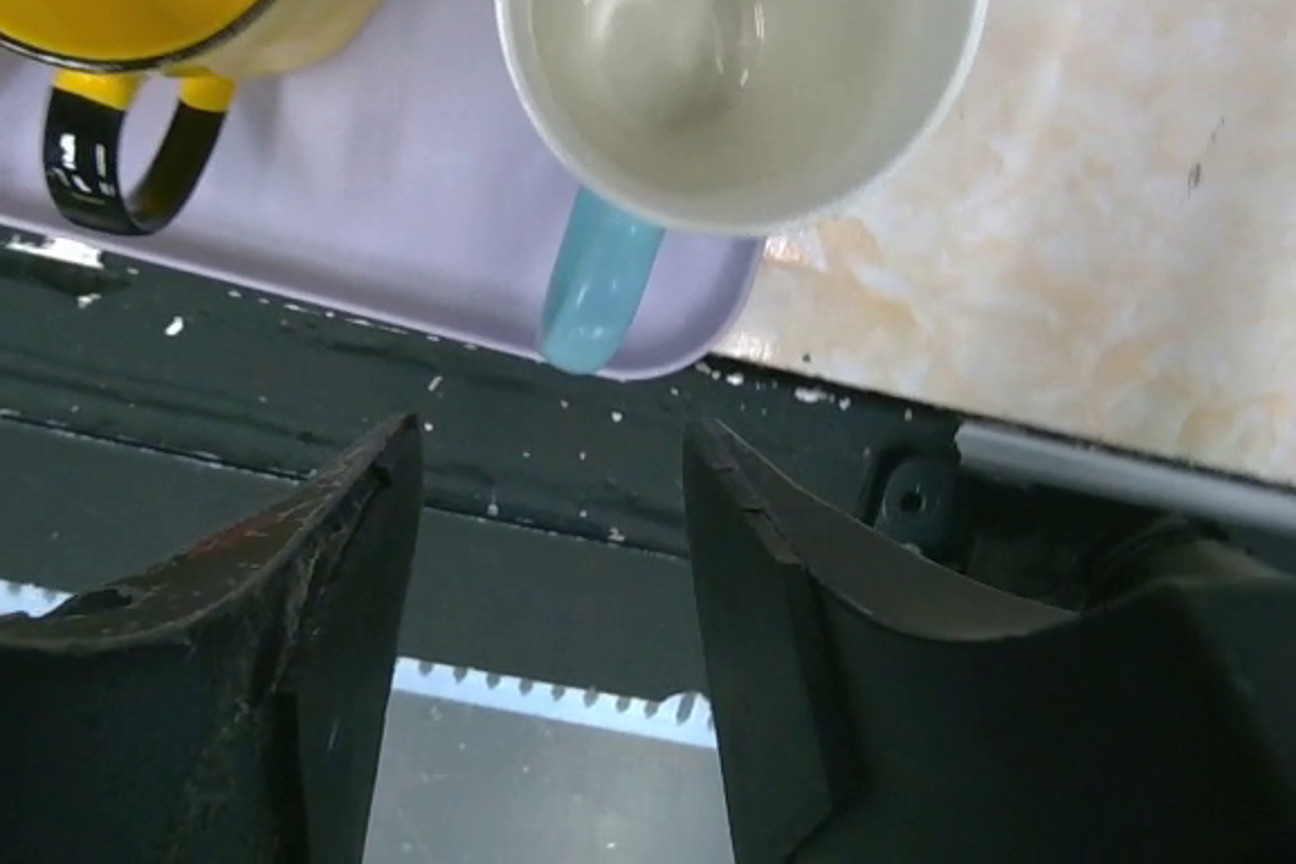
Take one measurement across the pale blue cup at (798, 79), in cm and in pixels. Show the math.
True size ≈ 7.5 cm
Edges: (513, 79), (962, 79)
Apparent size = 962 - 513 = 449 px
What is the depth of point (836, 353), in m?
0.267
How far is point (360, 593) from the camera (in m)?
0.107
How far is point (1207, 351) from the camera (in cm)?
27.1
